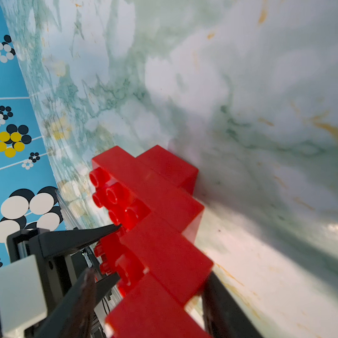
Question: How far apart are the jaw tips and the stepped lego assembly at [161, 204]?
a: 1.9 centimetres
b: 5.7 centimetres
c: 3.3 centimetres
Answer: c

